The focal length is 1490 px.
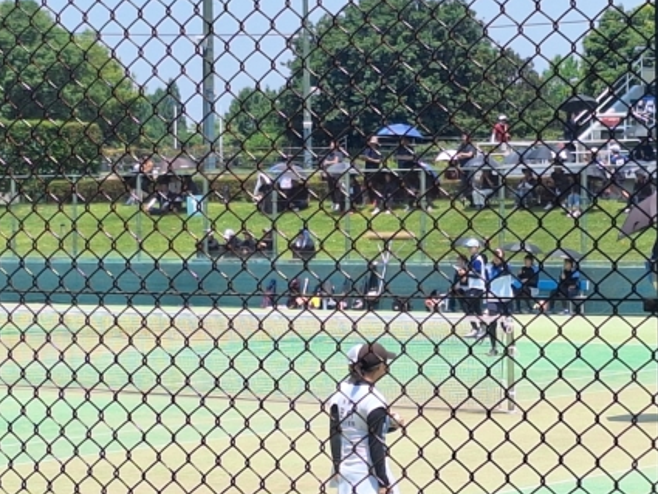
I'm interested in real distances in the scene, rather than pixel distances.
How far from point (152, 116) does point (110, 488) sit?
1003cm

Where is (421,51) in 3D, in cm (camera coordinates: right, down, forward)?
(32, -66, 506)

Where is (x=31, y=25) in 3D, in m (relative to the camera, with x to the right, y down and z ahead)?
(-0.94, -0.70, 4.68)

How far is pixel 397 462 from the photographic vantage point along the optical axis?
14686mm

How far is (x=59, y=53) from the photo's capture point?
4.65 m

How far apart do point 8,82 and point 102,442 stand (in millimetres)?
11929

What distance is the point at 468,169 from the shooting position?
4791 mm

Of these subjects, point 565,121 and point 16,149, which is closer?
point 565,121

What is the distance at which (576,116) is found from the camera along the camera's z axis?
417 cm

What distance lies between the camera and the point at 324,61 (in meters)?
4.69

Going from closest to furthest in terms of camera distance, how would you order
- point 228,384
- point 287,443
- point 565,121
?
point 565,121, point 287,443, point 228,384

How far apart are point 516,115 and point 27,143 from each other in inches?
80.1

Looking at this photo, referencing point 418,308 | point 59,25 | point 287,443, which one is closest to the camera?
point 59,25

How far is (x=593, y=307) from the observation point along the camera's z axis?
1156 inches

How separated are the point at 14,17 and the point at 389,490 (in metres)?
3.17

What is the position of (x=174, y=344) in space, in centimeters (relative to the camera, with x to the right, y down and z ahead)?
(-279, 176, 2674)

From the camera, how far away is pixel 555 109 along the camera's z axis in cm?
395

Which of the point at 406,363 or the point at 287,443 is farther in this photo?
the point at 406,363

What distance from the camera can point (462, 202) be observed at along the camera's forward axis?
7.17m

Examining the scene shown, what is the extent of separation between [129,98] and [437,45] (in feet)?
4.37

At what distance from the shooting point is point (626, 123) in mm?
4550

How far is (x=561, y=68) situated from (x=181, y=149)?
1162mm

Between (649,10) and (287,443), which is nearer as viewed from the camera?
(649,10)
